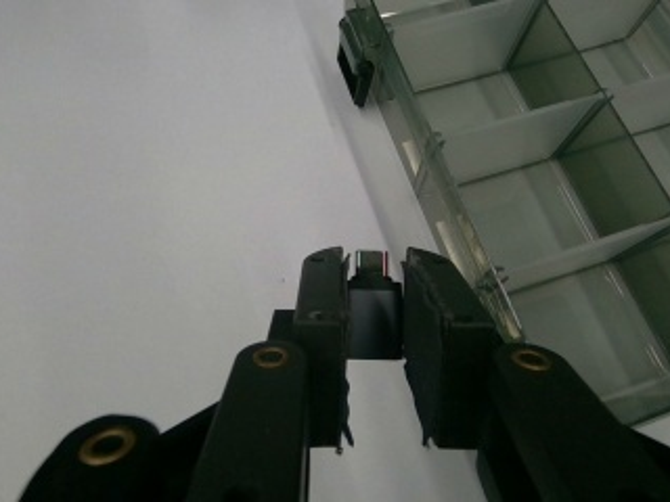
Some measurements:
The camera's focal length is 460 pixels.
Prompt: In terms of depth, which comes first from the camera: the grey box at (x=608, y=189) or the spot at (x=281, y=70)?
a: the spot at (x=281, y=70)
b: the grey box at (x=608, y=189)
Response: b

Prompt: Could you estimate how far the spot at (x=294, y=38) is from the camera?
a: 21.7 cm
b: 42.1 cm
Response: a

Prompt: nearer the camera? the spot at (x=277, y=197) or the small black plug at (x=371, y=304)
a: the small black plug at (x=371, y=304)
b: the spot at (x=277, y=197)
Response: a

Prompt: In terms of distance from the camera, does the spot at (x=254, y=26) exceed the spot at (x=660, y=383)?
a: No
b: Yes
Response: b

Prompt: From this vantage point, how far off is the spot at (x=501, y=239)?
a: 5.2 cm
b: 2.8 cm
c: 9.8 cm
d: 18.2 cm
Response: d

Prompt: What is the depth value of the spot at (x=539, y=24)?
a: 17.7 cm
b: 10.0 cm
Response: a

